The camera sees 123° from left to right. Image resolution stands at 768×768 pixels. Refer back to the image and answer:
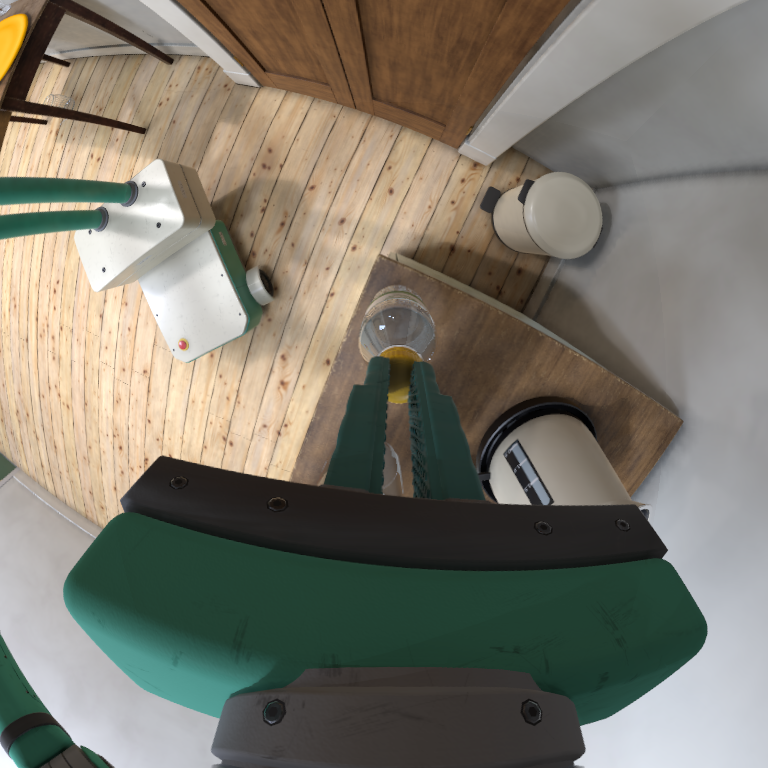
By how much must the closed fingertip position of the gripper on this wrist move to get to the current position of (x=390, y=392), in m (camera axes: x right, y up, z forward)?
(-0.005, -0.008, 0.004)

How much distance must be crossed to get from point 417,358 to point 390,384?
22 millimetres

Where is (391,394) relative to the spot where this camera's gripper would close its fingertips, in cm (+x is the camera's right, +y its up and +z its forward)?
(-0.4, -1.0, 0.4)

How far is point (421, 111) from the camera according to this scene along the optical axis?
86.2cm

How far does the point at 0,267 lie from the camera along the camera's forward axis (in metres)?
1.193

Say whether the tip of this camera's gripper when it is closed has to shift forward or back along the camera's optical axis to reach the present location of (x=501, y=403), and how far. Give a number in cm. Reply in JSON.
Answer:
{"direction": "forward", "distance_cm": 24.2}

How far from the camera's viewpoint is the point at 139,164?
3.497ft

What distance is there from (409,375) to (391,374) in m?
0.010

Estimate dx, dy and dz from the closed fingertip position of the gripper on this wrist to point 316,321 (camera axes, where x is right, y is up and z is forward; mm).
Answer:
(-264, 233, 1119)

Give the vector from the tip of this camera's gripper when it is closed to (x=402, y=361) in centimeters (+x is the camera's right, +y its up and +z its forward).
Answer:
(0.2, 1.0, -0.4)

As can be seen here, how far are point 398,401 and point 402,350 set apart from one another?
0.030m

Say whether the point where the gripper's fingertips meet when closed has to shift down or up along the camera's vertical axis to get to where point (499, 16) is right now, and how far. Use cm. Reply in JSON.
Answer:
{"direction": "up", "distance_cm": 54.5}

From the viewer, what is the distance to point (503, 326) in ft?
1.348

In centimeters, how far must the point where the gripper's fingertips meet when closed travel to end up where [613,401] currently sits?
40.0

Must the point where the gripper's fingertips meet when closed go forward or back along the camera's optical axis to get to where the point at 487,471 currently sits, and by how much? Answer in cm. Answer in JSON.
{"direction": "forward", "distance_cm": 25.5}

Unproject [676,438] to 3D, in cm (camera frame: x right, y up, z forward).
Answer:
(51.1, -9.5, 47.6)

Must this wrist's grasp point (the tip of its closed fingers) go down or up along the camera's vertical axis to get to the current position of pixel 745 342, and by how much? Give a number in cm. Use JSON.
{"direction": "up", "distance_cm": 6.5}

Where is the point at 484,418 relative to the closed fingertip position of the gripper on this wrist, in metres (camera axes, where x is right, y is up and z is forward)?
(0.123, -0.049, 0.250)

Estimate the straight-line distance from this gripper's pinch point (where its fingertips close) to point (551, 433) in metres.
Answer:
0.266

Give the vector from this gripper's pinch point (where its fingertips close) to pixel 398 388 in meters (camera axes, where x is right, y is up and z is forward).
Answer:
(0.000, -0.006, 0.002)
